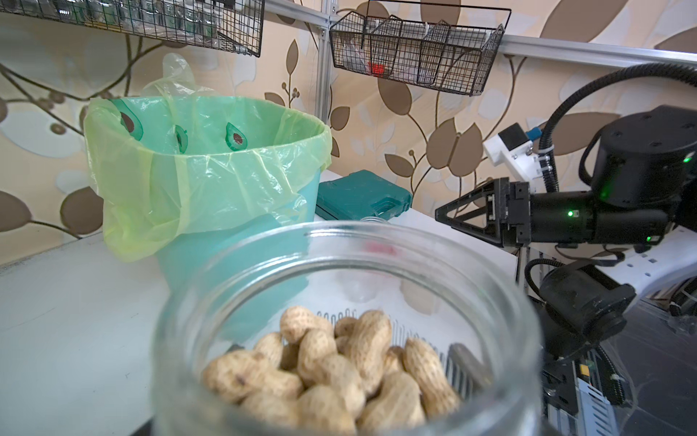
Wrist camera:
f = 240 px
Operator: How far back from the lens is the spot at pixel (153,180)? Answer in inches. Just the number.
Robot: 7.6
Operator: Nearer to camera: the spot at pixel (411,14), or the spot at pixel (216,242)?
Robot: spot at pixel (216,242)
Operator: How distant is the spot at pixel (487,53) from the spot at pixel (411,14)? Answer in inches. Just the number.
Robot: 9.1
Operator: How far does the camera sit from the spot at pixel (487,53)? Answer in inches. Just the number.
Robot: 20.6
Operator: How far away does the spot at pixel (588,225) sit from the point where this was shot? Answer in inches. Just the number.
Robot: 10.6
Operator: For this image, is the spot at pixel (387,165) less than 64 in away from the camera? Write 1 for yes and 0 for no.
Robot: 1
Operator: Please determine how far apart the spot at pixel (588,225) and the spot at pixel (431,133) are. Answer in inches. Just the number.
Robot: 19.6
